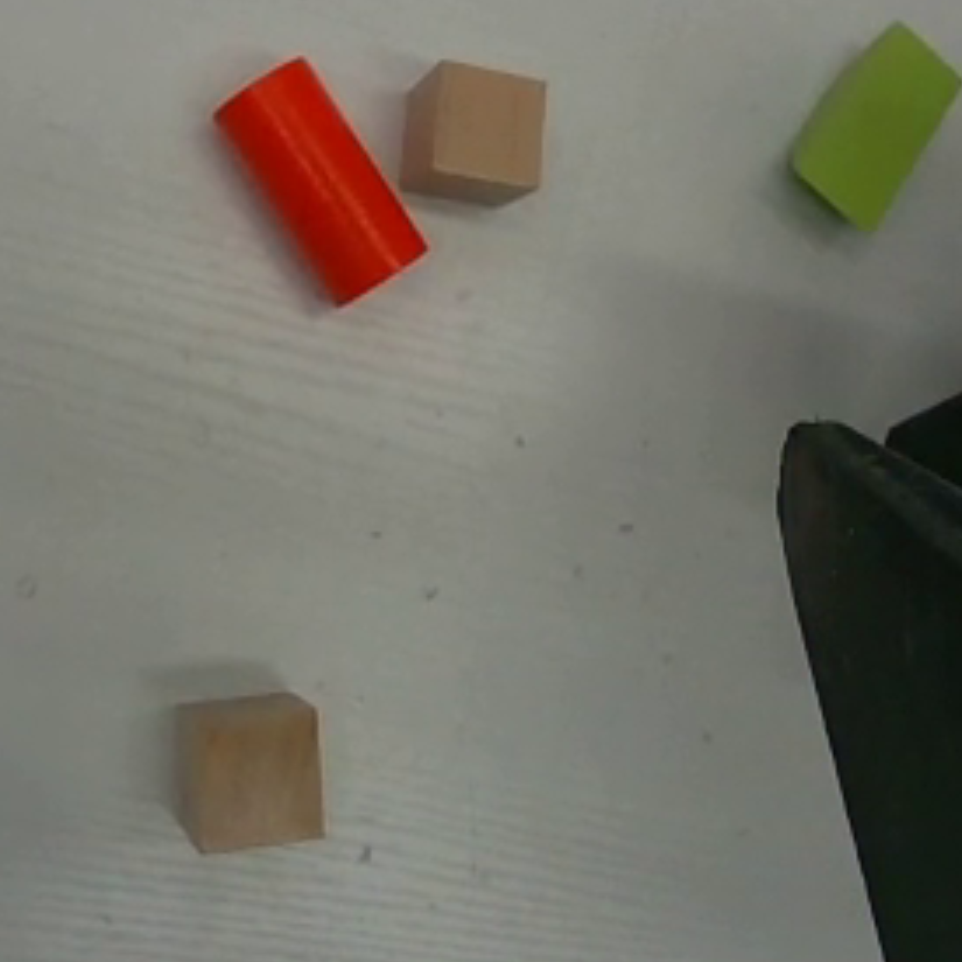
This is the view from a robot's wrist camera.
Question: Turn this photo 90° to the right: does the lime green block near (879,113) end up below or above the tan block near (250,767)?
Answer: below

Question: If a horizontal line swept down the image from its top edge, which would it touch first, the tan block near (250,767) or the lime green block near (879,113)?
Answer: the lime green block

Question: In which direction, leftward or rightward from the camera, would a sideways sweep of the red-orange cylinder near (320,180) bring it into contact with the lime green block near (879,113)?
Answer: rightward

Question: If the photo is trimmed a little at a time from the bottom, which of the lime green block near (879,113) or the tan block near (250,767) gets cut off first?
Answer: the tan block

